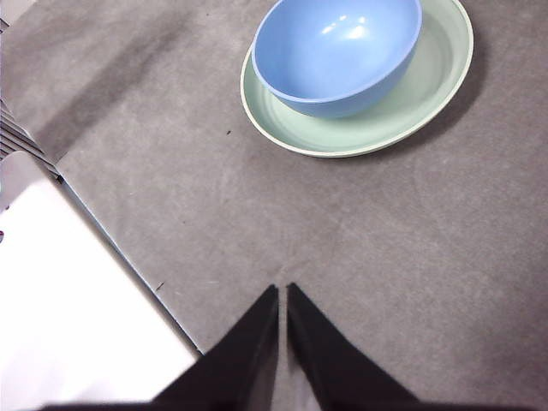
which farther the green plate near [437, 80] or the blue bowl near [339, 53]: The blue bowl
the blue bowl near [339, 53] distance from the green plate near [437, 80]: 3.9 in
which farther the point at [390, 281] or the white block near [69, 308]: The white block near [69, 308]
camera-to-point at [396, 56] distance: 13.1 in
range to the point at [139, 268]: 13.6 in
